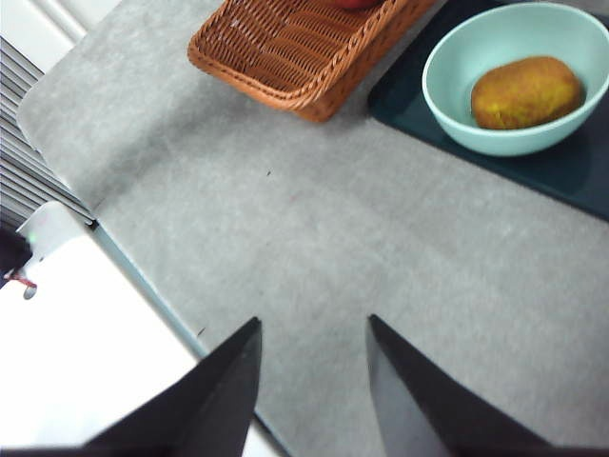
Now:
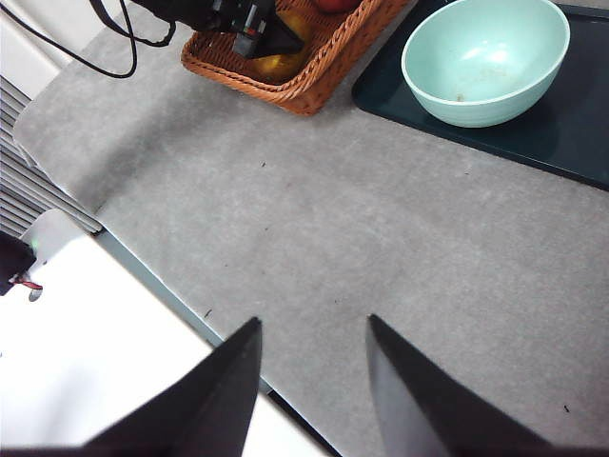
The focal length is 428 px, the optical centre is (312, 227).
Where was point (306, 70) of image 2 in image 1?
[319, 78]
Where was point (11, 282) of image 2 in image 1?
[6, 278]
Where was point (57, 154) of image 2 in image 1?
[59, 143]
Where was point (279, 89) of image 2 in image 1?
[288, 96]
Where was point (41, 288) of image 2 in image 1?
[35, 286]
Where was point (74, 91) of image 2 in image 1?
[80, 76]
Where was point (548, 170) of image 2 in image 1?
[579, 208]
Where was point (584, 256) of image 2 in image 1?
out of view
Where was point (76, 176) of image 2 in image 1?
[76, 169]
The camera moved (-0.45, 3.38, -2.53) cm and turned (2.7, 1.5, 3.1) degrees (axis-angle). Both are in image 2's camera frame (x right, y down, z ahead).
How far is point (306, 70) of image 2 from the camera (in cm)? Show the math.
In image 1: (319, 78)
Lens distortion: small
Corrected for the turn = (319, 78) rotated by (-2.7, -1.5, -3.1) degrees = (300, 100)
Parallax in y = 100 − 70 = 30 px
Pixels from centre = 100 − 227 = -127 px
Depth = (focal length × move down − pixels from centre × move ahead) / parallax = (428 × 3.38 − (-127) × (-2.53)) / 30 = (1446.64 − 321.31) / 30 = 1125.33 / 30 = 37.5 cm
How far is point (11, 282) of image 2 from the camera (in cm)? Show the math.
In image 1: (6, 278)
Lens distortion: small
Corrected for the turn = (6, 278) rotated by (-2.7, -1.5, -3.1) degrees = (-10, 317)
Parallax in y = 317 − 282 = 35 px
Pixels from centre = 317 − 227 = 90 px
Depth = (focal length × move down − pixels from centre × move ahead) / parallax = (428 × 3.38 − 90 × (-2.53)) / 35 = (1446.64 − (-227.7)) / 35 = 1674.34 / 35 = 47.8 cm
